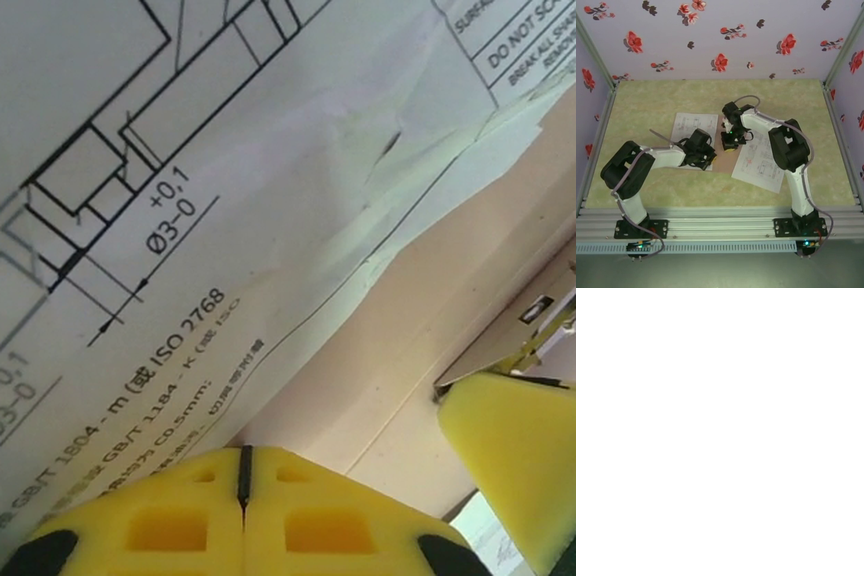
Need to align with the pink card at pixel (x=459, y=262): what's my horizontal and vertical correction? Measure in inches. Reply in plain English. Jog 1.6 in right and 0.9 in up.
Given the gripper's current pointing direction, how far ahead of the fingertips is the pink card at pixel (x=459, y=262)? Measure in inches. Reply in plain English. About 1.0 in.
